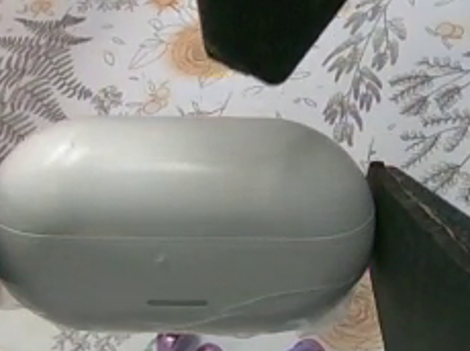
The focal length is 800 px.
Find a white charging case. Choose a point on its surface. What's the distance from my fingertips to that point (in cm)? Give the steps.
Where the fingertips would meet: at (180, 182), depth ≈ 14.9 cm
White charging case: at (129, 225), depth ≈ 12.7 cm
Forward = object depth - fingertip depth = 12.7 - 14.9 = -2.2 cm
Right of the fingertips ≈ -0.8 cm
Down from the fingertips ≈ 0.4 cm
Total distance = √(forward² + right² + down²) = √((-2.2)² + (-0.8)² + 0.4²) = 2.4 cm
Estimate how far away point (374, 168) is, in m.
0.15
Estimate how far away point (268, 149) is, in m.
0.13
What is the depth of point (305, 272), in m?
0.13
